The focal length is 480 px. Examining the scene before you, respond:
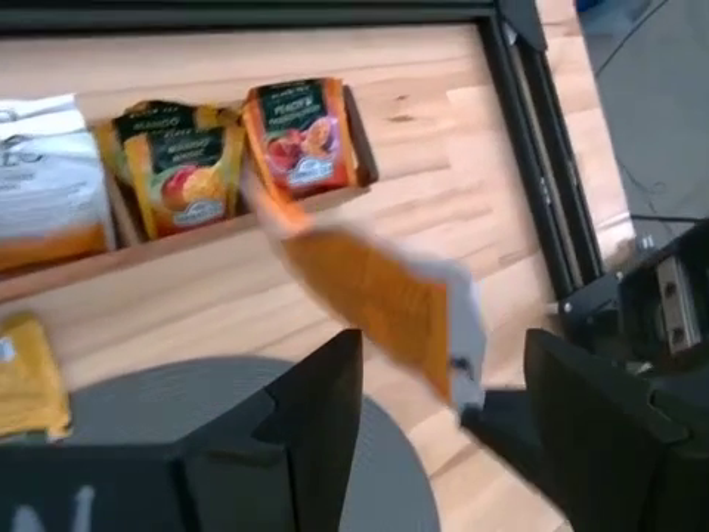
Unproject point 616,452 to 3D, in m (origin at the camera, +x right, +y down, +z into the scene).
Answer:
(0.038, 0.027, 0.065)

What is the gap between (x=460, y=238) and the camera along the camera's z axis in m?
0.447

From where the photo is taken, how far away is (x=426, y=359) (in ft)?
0.375

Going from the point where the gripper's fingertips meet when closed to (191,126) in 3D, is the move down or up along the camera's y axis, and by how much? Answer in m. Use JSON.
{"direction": "up", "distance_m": 0.098}

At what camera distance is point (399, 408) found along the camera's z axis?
39.8cm

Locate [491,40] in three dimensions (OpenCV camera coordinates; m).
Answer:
(0.141, -0.233, 0.481)

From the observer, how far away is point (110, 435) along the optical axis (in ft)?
0.981

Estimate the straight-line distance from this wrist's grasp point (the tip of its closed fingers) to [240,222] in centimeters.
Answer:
22.0

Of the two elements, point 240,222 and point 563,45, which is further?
point 563,45

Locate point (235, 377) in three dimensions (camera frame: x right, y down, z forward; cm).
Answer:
(-8.1, 7.7, 33.7)

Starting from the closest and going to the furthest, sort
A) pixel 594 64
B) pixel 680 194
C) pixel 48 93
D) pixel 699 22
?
1. pixel 48 93
2. pixel 594 64
3. pixel 680 194
4. pixel 699 22

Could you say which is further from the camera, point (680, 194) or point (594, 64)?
point (680, 194)

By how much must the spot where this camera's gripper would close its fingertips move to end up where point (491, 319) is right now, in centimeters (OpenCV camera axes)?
(11.3, 3.3, 34.9)

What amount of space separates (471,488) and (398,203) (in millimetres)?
268

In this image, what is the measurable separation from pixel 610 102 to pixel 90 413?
229.5 centimetres

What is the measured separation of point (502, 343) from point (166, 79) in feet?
1.190

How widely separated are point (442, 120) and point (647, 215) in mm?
2085

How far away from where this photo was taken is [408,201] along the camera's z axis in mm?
422

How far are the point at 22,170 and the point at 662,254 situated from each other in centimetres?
29.3

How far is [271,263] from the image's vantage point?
358mm

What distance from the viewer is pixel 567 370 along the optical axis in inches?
3.10

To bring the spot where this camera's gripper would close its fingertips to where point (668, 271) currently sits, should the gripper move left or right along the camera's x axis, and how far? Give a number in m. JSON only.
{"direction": "right", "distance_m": 0.106}

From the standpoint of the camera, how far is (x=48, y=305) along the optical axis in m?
0.292

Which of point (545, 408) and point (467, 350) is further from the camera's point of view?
point (467, 350)

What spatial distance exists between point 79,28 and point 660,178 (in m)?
2.510

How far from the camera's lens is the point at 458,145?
457mm

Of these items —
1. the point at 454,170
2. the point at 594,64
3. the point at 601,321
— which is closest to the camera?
the point at 454,170
